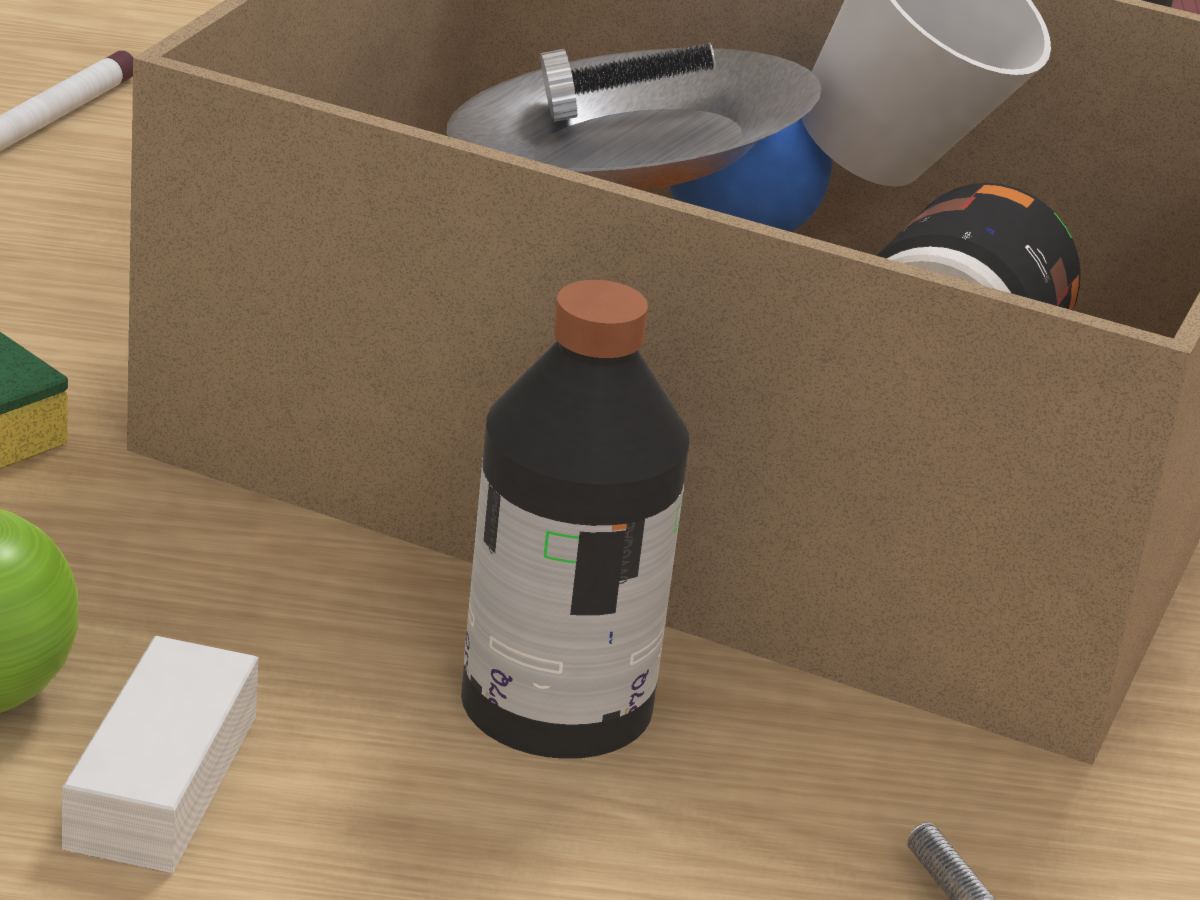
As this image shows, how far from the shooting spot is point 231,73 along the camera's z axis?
1113 millimetres

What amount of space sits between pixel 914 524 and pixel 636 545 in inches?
4.40

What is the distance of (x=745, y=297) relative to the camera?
99.3 centimetres

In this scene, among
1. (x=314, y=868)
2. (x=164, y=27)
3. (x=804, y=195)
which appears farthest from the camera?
(x=164, y=27)

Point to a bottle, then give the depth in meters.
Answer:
(575, 537), 0.948 meters

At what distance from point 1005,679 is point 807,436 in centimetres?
11.4

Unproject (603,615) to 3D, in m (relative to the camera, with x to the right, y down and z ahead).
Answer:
(0.001, 0.056, 0.966)

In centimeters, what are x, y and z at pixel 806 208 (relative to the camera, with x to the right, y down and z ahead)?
(8.7, -10.2, 120.2)

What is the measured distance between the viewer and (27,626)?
95.0cm

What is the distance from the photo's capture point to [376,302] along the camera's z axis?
3.469 ft

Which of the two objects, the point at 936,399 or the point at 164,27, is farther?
the point at 164,27

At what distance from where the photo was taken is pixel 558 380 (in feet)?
3.090

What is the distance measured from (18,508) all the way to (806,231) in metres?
0.402

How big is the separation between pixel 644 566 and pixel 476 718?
90mm

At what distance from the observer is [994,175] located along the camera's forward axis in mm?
1259

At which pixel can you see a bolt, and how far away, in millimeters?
[945,864], 941 millimeters

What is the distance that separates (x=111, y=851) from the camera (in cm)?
92.2

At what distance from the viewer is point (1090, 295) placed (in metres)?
1.266

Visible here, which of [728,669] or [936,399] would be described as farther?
[728,669]
